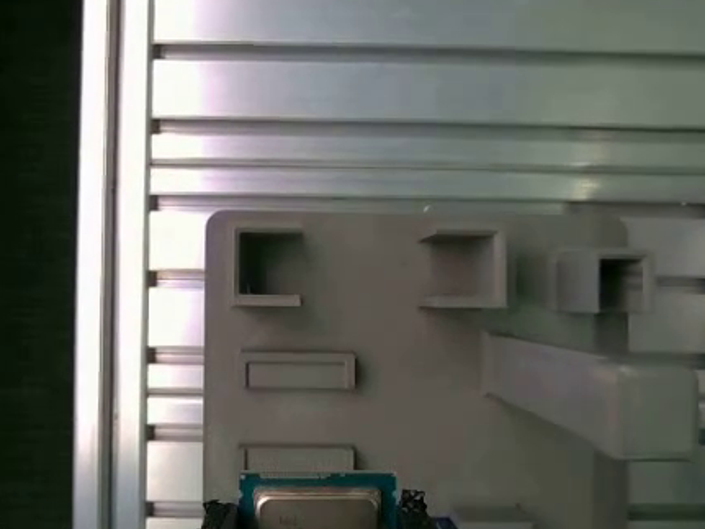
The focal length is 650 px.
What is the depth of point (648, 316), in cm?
34.1
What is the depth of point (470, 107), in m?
0.34
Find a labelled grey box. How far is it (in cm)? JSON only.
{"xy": [267, 369], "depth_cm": 32.4}
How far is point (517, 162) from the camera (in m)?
0.34
